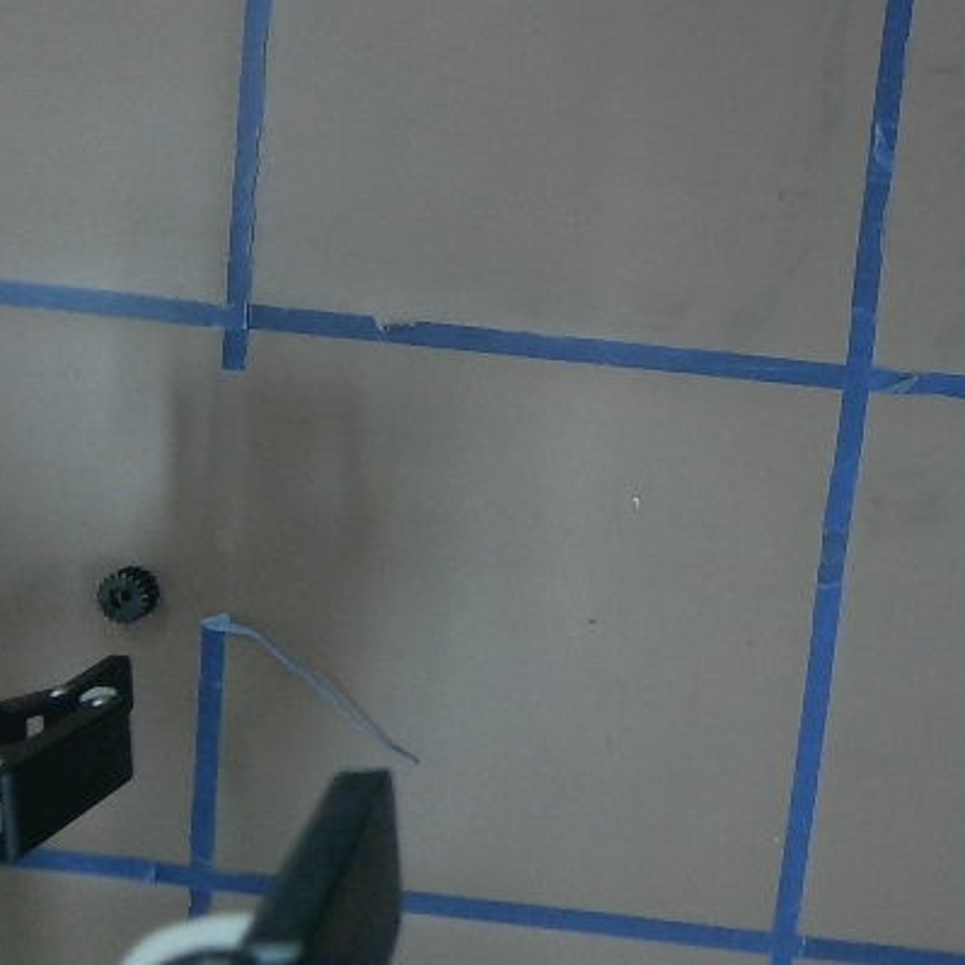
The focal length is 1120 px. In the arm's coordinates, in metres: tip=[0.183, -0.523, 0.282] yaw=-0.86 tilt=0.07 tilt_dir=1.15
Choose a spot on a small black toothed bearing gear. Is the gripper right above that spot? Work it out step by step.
Small black toothed bearing gear: pixel (129, 591)
Where the gripper would land: (704, 496)
Offset right in the image ~ -0.232 m
Offset up in the image ~ -0.032 m
Image right, in the arm's axes = (cos(yaw), sin(yaw)) = (cos(-0.86), sin(-0.86)) = (0.652, -0.758)
Image up, in the arm's axes = (-sin(yaw), cos(yaw)) = (0.758, 0.652)
Move = offset right * image right + offset up * image up = -0.232 * (0.652, -0.758) + (-0.032) * (0.758, 0.652) = (-0.176, 0.155) m
Goal = tip + move = (0.183, -0.523) + (-0.176, 0.155) = (0.007, -0.368) m
Distance to move = sqrt((-0.176)**2 + 0.155**2) = 0.235 m
Lined up (within 0.02 m)? 0.235 >= 0.02, so no
